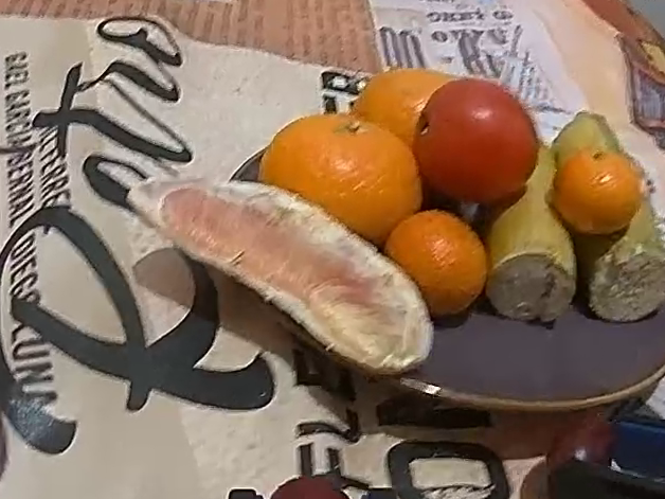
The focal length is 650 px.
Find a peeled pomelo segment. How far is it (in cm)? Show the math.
Location: (265, 236)
Edges: (174, 179), (429, 350)
Apparent size = √((429 - 174)² + (350 - 179)²) = 307 px
Actual size ≈ 9.6 cm
Distance = focal length × actual size / apparent size = 650 × 9.6 / 307 = 20.3 cm
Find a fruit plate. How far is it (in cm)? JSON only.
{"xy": [495, 361], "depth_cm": 21.5}
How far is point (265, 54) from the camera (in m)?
0.367
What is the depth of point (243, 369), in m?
0.206
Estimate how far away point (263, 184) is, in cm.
21.5
